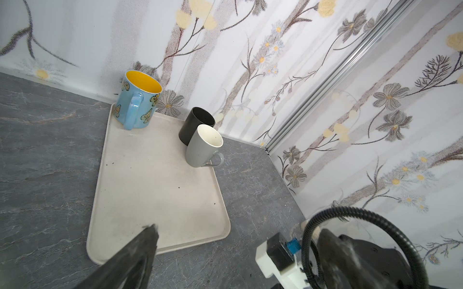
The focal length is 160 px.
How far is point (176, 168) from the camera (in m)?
0.429
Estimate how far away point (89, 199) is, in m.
0.275
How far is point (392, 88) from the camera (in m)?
0.607
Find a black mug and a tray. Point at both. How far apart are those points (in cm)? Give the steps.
Black mug: at (187, 129), depth ≈ 48.4 cm
Tray: at (150, 189), depth ≈ 34.7 cm
Difference across the image ≈ 13.5 cm
Depth difference = 48.4 - 34.7 = 13.7 cm
Straight-line distance = √(difference across the image² + depth difference²) = √(13.5² + 13.7²) = 19.2 cm
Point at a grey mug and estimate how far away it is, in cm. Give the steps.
Location: (205, 143)
Opposite edges: (187, 146), (222, 144)
Apparent span = √((222 - 187)² + (146 - 144)²) = 35 px
True span ≈ 9.4 cm
Depth = focal length · true span / apparent span = 160 · 9.4 / 35 = 43.0 cm
